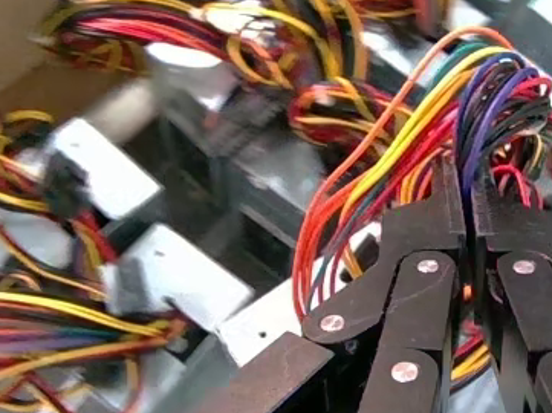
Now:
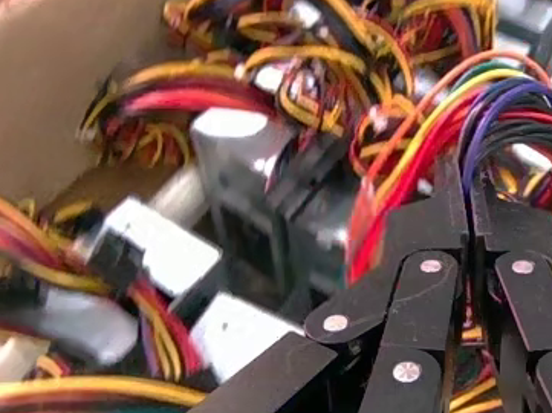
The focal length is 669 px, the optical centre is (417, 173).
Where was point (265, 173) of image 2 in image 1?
[210, 109]
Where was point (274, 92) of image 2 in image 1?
[226, 35]
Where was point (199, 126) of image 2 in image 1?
[152, 50]
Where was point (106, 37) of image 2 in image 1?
out of view
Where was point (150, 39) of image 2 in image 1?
out of view
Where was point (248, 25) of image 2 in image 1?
out of view
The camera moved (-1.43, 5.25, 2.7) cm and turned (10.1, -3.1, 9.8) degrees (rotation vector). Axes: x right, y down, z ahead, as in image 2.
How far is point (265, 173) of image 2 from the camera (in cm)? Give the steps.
Same point in image 1: (210, 109)
Lens distortion: small
With the camera's turn undone = (210, 109) rotated by (-10.1, 3.1, -9.8) degrees = (251, 259)
Parallax in y = 259 − 173 = 86 px
Pixels from centre = 259 − 173 = 86 px
Depth = (focal length × move down − pixels from centre × move ahead) ÷ parallax = (669 × 5.25 − 86 × 2.7) ÷ 86 = (3512.25 − 232.2) ÷ 86 = 3280.05 ÷ 86 = 38.1 cm
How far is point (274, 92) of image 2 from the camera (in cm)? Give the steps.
Same point in image 1: (226, 35)
Lens distortion: small
With the camera's turn undone = (226, 35) rotated by (-10.1, 3.1, -9.8) degrees = (257, 186)
Parallax in y = 186 − 92 = 94 px
Pixels from centre = 186 − 173 = 13 px
Depth = (focal length × move down − pixels from centre × move ahead) ÷ parallax = (669 × 5.25 − 13 × 2.7) ÷ 94 = (3512.25 − 35.1) ÷ 94 = 3477.15 ÷ 94 = 37.0 cm
